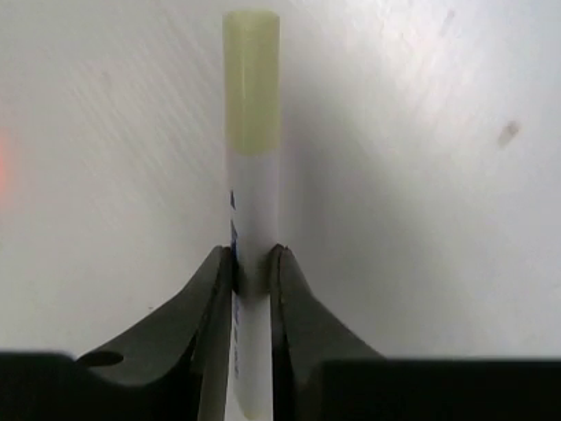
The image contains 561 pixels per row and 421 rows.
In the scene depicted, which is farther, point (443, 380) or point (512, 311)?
point (512, 311)

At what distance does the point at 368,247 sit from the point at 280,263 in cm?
13.5

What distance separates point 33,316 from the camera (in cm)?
29.4

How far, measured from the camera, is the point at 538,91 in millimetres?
235

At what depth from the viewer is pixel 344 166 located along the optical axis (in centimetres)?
25.3

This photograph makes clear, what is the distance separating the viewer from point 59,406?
3.7 cm

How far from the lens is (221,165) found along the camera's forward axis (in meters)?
0.261

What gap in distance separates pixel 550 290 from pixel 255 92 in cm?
18.5

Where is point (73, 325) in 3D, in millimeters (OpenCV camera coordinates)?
(-113, 63, 292)

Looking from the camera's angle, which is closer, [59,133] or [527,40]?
[527,40]

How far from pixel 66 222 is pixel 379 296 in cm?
16.4

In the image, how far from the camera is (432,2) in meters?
0.232

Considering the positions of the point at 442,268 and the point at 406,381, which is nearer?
the point at 406,381

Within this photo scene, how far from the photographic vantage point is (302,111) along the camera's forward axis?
0.820ft

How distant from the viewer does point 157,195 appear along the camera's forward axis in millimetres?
268

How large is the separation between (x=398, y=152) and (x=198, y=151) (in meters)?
0.095

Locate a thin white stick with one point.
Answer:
(251,159)

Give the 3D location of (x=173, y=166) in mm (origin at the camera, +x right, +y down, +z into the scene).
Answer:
(-53, -22, 264)
